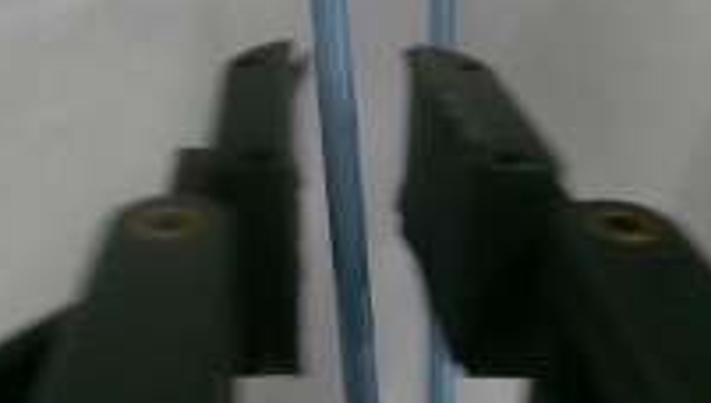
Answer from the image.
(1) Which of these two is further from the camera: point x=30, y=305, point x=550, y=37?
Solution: point x=550, y=37
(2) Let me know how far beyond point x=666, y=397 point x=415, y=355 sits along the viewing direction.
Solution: around 9.1 cm
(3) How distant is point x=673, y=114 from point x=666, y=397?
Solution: around 16.4 cm
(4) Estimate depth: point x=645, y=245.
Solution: around 7.9 cm
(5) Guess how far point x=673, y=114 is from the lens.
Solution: around 20.6 cm
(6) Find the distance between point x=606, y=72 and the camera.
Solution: around 19.8 cm
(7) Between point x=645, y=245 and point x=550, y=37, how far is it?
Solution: around 12.2 cm
